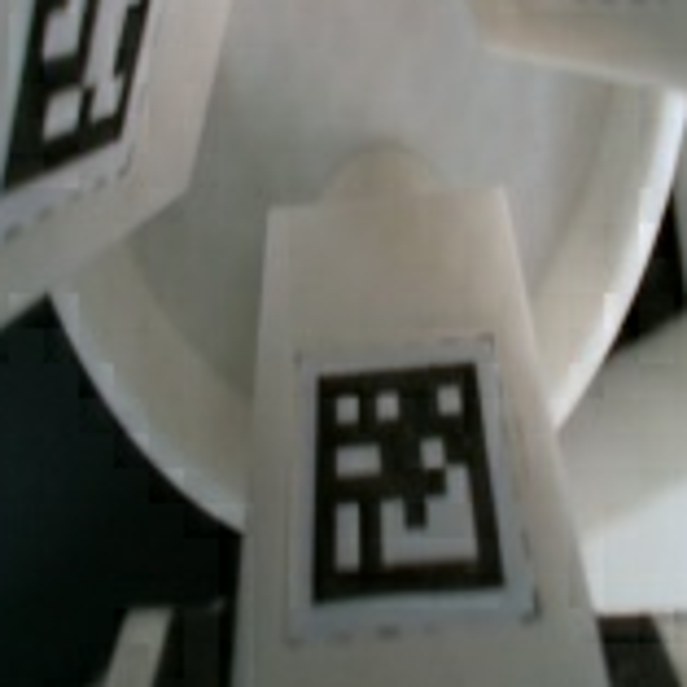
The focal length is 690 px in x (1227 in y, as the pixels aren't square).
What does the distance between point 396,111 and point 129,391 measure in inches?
2.12

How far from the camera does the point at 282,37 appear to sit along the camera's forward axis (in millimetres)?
123

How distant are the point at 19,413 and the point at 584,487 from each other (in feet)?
0.369

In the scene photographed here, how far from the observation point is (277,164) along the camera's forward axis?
0.128 m

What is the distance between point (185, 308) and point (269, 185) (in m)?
0.020

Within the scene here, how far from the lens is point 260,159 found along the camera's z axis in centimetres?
12.8

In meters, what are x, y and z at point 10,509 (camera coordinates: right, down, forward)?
(-0.071, 0.020, 0.151)

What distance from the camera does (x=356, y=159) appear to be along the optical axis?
12.7cm

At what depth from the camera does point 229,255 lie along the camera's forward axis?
0.130 m

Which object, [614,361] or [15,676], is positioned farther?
[15,676]

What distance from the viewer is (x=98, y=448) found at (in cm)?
14.8

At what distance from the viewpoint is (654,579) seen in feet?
0.395

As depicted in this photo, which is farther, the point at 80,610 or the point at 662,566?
the point at 80,610

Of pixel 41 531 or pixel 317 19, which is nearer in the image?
pixel 317 19

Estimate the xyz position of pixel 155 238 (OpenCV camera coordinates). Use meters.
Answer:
(-0.035, -0.011, 0.128)

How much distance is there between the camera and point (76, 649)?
159 mm

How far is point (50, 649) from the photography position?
159 millimetres

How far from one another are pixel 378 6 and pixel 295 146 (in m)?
0.021

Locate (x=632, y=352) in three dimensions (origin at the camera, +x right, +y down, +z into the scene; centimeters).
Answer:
(5.8, 0.1, 13.7)
